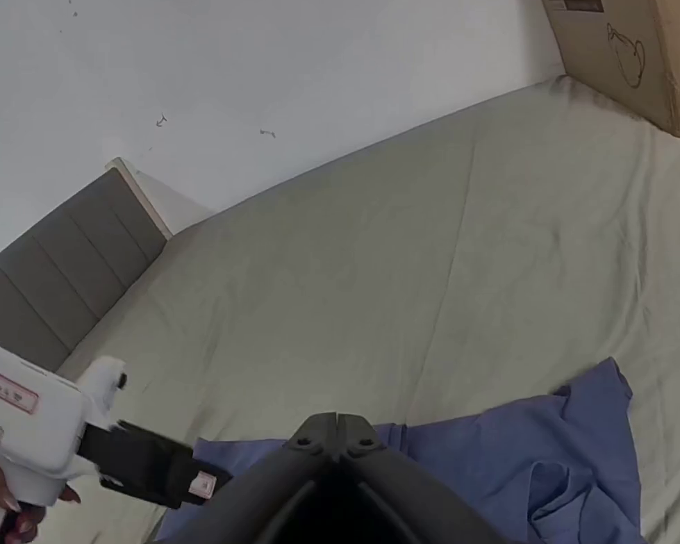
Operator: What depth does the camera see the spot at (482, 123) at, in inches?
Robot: 34.0 in
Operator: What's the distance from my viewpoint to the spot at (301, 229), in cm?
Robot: 83.4 cm
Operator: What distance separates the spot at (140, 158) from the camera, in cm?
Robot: 131.4 cm
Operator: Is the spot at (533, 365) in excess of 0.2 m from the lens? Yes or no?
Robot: yes
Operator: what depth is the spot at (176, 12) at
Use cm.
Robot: 99.0 cm
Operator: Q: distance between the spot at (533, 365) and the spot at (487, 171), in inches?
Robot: 16.8 in
